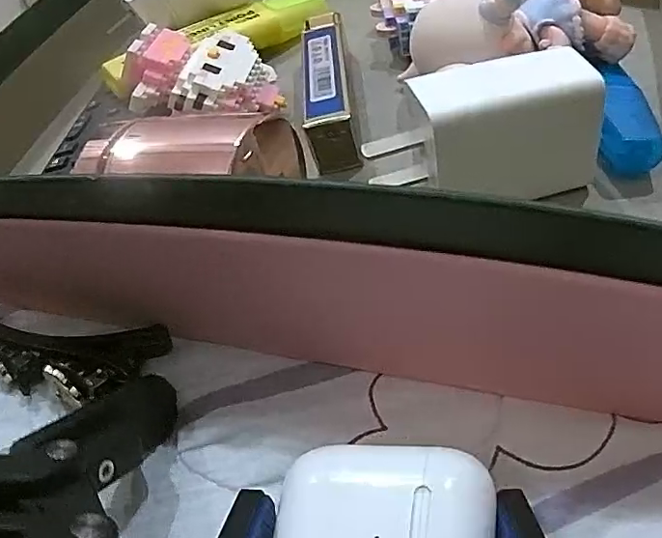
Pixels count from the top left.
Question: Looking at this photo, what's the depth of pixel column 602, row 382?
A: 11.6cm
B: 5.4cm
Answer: A

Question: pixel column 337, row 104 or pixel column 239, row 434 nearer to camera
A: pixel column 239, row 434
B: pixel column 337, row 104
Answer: A

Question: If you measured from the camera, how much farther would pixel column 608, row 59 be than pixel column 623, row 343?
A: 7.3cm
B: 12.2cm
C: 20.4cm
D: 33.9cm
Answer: A

